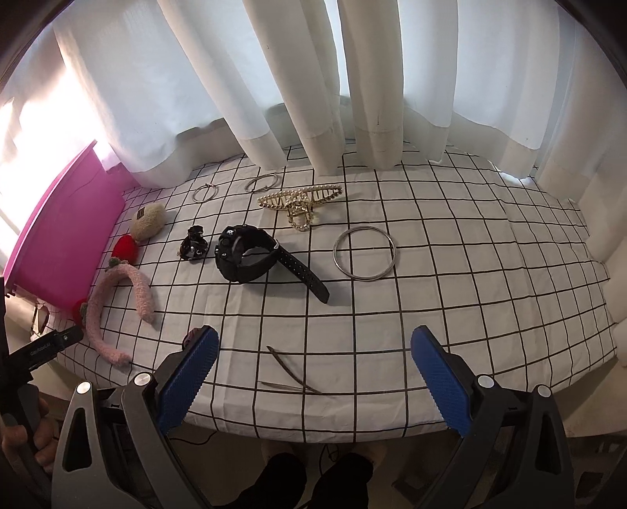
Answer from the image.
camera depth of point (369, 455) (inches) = 25
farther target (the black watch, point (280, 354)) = black watch
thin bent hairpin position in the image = (290, 373)
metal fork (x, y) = can't see any metal fork
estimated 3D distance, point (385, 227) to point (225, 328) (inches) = 9
